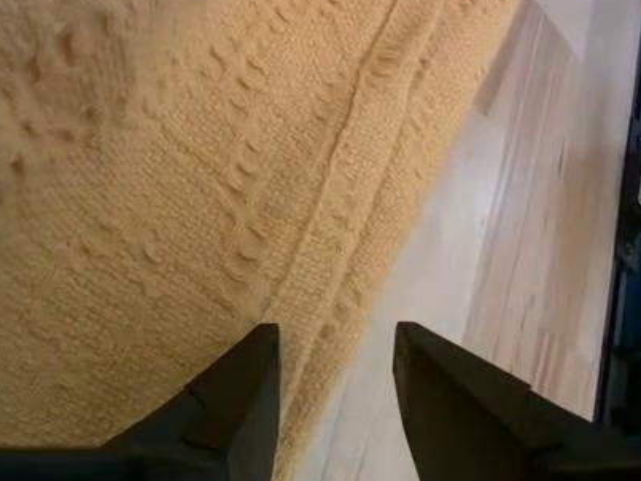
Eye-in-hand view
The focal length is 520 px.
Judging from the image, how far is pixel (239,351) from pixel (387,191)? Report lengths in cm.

8.1

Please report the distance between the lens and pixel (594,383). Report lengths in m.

0.235

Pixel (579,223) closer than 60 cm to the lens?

Yes

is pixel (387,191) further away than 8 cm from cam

Yes

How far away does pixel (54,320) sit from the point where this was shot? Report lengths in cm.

9.0

